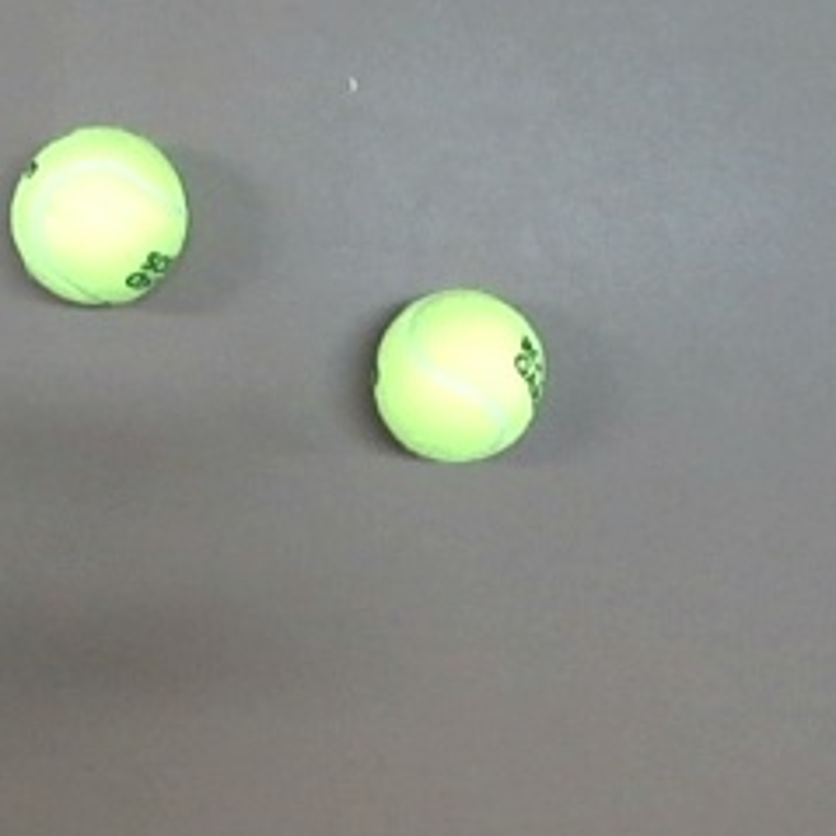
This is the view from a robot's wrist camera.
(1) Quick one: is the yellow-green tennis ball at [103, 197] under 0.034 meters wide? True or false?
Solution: False.
